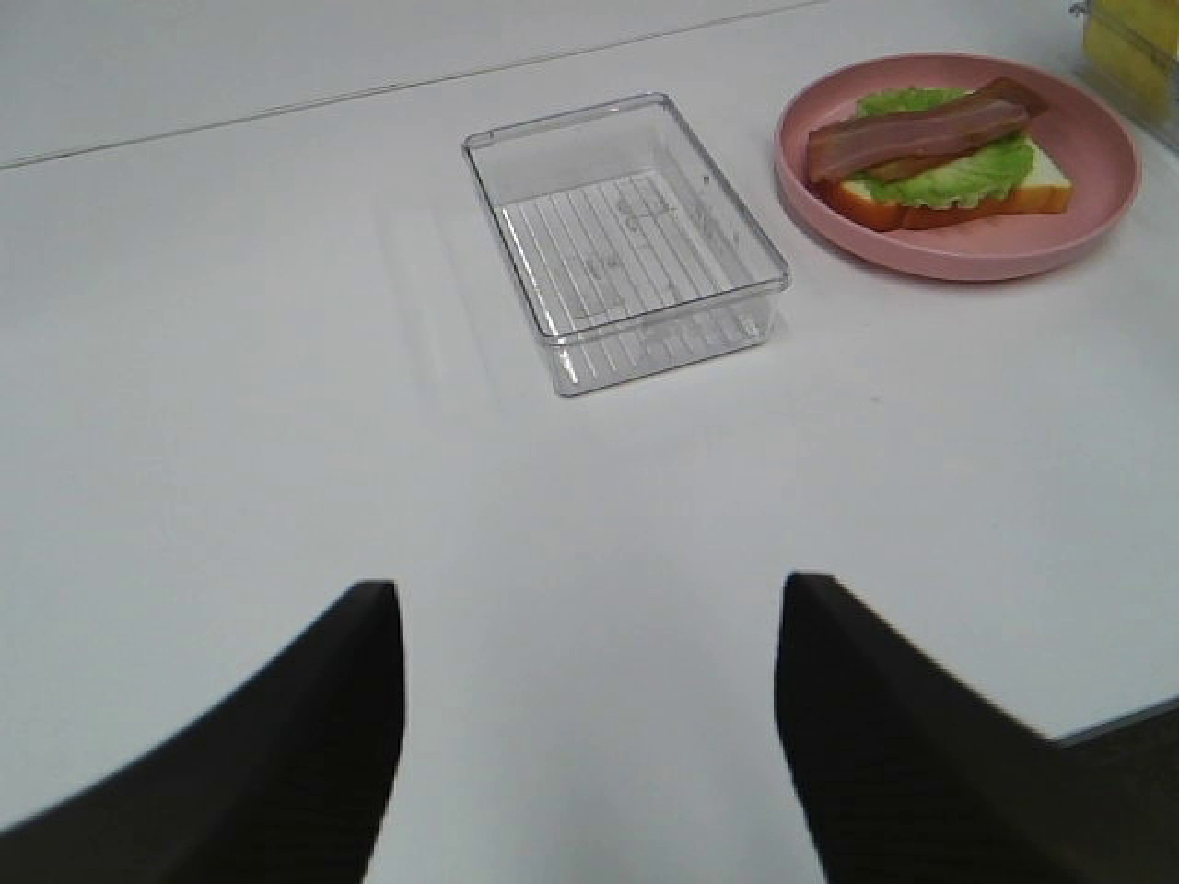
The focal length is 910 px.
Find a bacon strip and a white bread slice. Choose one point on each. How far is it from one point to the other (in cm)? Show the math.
Bacon strip: at (964, 124), depth ≈ 55.3 cm
White bread slice: at (1045, 192), depth ≈ 53.5 cm
Difference across the image ≈ 6.0 cm
Depth difference = 55.3 - 53.5 = 1.8 cm
Distance = sqrt(difference across the image^2 + depth difference^2) = sqrt(6.0^2 + 1.8^2) = 6.3 cm
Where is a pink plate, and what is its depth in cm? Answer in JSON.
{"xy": [1087, 139], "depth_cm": 56.7}
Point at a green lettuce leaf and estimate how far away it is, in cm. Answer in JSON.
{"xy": [997, 166], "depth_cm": 54.0}
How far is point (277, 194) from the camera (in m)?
0.608
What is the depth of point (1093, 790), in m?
0.071
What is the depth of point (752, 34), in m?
0.714
